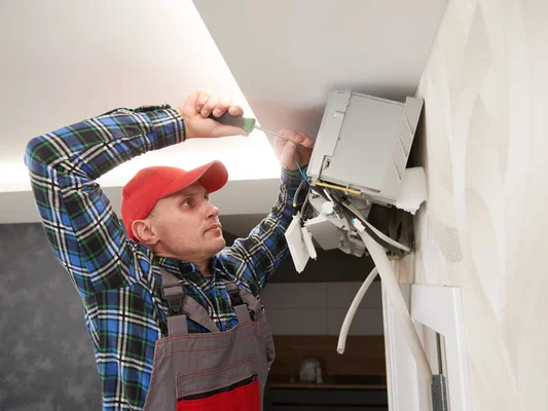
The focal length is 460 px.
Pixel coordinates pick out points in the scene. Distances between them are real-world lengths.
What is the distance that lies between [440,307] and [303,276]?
321 cm

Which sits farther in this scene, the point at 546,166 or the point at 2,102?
the point at 2,102

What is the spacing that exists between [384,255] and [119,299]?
2.12 ft

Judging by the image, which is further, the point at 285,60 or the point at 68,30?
the point at 68,30

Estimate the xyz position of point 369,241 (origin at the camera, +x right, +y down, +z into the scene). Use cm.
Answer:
(21, 8, 101)

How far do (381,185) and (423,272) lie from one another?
0.72 ft

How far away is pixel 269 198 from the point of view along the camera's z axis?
2.54m

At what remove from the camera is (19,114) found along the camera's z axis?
6.39ft

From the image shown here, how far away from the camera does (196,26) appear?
129 cm

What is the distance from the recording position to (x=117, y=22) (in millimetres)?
1270

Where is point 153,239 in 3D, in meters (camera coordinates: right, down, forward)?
(-0.35, 0.10, 1.37)

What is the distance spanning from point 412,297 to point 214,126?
2.03 feet

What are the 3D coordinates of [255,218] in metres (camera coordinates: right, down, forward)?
(-0.11, 0.08, 2.88)

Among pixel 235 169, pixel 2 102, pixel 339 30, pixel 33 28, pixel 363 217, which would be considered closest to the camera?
pixel 339 30

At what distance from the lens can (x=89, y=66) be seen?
1531mm

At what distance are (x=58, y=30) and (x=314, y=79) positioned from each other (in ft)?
2.59

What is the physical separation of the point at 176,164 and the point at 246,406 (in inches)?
59.8

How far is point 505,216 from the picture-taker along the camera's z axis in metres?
0.43

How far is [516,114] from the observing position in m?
0.40

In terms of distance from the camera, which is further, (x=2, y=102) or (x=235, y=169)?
(x=235, y=169)

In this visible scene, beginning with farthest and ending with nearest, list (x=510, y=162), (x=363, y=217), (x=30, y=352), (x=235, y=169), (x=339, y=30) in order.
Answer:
(x=30, y=352), (x=235, y=169), (x=363, y=217), (x=339, y=30), (x=510, y=162)

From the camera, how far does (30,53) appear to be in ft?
4.76

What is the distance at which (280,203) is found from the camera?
5.40 ft
